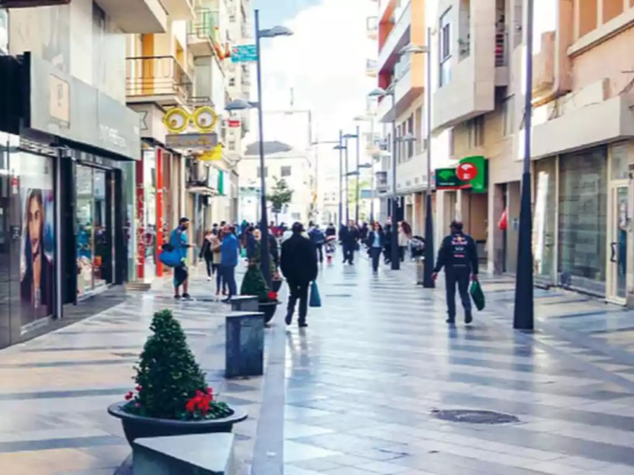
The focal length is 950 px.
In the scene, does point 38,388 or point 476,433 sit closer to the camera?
point 476,433

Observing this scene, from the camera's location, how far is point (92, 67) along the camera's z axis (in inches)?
719

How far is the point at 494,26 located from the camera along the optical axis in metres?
29.8

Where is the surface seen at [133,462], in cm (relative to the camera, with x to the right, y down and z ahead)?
(-101, 124, 522)

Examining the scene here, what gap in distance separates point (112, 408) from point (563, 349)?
855 cm

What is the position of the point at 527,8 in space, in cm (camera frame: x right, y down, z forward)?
(355, -388, 1606)

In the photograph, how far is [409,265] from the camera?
39.8m

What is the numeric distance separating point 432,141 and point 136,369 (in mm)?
38831

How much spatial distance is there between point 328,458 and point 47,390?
3.91 m

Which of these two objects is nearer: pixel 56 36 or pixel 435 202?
pixel 56 36

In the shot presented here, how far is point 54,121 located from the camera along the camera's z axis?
45.6 ft

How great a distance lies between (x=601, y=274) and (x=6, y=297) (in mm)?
13531

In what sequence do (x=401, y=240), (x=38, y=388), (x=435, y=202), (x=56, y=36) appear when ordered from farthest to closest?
(x=435, y=202) → (x=401, y=240) → (x=56, y=36) → (x=38, y=388)

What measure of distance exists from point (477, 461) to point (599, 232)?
15.3 meters

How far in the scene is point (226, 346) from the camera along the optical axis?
36.0ft

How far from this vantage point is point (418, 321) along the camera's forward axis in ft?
56.5

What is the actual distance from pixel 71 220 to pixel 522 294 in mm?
8075

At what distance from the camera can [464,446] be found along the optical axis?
762 cm

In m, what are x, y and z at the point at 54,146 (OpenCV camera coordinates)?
(-4.36, -1.50, 15.68)

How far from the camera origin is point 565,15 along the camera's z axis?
22738 millimetres

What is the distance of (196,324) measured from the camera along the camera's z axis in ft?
54.4

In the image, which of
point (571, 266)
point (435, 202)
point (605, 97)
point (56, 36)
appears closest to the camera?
point (56, 36)

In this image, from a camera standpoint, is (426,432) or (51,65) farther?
(51,65)
